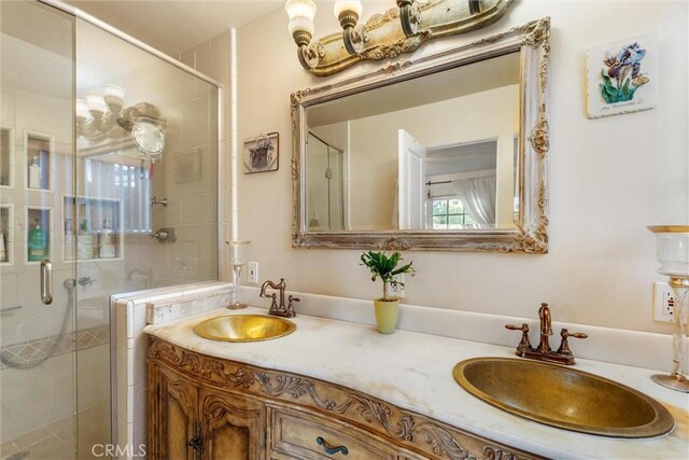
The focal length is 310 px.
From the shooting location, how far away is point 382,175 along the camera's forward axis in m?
1.34

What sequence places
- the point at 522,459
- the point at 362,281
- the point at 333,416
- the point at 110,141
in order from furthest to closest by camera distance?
1. the point at 110,141
2. the point at 362,281
3. the point at 333,416
4. the point at 522,459

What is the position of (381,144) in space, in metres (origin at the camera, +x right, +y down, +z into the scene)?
(0.16, -0.37, 1.35)

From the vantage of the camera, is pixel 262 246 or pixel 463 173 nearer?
pixel 463 173

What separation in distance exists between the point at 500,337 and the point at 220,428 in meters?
1.00

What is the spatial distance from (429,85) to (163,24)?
160cm

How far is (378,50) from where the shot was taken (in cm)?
130

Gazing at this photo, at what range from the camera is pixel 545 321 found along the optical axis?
3.12 feet

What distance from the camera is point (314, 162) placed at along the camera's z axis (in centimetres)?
153

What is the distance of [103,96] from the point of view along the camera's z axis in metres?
1.62

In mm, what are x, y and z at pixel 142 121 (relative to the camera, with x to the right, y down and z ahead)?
(-1180, -636, 1788)

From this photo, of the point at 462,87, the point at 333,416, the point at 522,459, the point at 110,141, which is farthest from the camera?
the point at 110,141

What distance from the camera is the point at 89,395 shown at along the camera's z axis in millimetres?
1383

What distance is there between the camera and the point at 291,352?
986mm

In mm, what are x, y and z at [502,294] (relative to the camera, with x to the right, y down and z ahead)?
(562, 230, 1090)

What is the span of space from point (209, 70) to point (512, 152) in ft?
6.00

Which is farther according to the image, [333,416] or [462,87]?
[462,87]

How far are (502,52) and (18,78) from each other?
2150mm

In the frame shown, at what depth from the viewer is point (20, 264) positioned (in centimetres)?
151

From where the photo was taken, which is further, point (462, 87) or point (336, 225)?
point (336, 225)

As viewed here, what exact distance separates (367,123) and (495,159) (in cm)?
57

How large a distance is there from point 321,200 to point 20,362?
163cm

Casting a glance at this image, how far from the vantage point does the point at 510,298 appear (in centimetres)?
108
